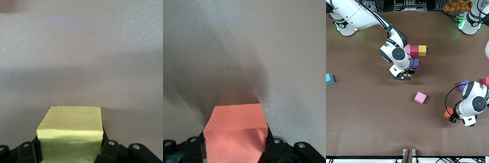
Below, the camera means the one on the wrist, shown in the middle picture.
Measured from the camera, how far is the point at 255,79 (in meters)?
0.166

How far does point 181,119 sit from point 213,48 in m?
0.102

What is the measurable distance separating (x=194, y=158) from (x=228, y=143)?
4.0cm

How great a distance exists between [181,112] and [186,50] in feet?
0.265

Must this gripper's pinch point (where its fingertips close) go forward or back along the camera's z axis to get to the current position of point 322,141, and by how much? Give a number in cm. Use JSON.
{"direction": "forward", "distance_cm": 2.5}

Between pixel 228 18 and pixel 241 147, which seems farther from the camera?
pixel 228 18

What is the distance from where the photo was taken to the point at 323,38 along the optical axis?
0.516 ft

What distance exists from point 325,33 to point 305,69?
48mm

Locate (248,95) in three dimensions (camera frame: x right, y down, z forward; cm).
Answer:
(0.5, 1.8, 17.0)

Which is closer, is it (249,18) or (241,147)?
(241,147)

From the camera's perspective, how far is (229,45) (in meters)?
0.156

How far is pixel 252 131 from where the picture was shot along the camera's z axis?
0.117 meters

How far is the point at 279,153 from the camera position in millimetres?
95

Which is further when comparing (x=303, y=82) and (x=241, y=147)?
(x=303, y=82)

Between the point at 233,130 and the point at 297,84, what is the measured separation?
102 millimetres

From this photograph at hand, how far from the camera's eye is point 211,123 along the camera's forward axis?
0.425ft

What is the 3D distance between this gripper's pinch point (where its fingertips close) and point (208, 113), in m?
0.047

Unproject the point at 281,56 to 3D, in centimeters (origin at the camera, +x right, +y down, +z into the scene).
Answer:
(4.5, -3.0, 16.0)

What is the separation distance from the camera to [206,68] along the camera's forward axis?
16.1 cm

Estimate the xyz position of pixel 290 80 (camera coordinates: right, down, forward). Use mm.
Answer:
(58, -2, 167)

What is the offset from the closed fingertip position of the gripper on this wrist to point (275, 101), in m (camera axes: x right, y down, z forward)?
(0.049, -0.038, 0.009)

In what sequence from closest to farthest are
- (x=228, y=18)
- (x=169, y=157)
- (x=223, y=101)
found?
(x=169, y=157)
(x=228, y=18)
(x=223, y=101)

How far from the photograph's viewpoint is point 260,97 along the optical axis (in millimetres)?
171

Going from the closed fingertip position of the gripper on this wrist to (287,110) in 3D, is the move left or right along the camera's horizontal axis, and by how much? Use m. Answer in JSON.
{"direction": "right", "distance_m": 0.066}

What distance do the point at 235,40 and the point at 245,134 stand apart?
10.3 cm

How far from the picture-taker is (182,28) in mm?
150

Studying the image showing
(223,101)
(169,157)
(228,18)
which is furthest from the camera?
(223,101)
